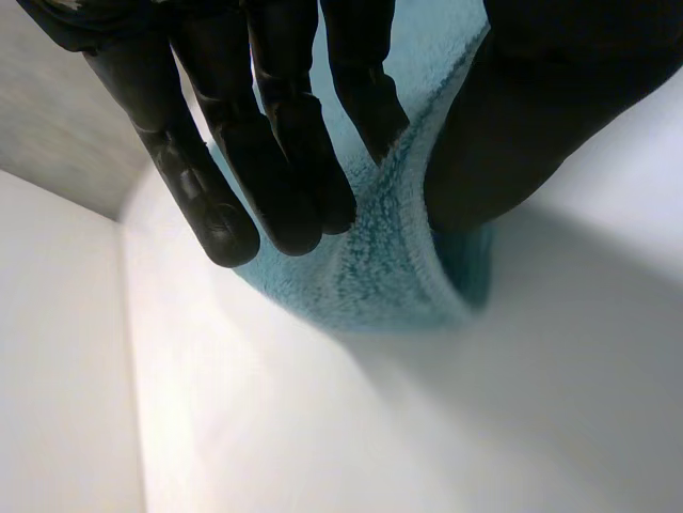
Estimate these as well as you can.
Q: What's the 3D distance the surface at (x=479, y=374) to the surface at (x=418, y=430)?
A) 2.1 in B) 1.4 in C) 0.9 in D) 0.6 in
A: B
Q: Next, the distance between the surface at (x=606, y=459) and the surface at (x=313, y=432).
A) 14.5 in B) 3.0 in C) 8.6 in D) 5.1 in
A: D
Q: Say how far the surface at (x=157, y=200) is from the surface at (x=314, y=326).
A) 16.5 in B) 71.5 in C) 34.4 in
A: A
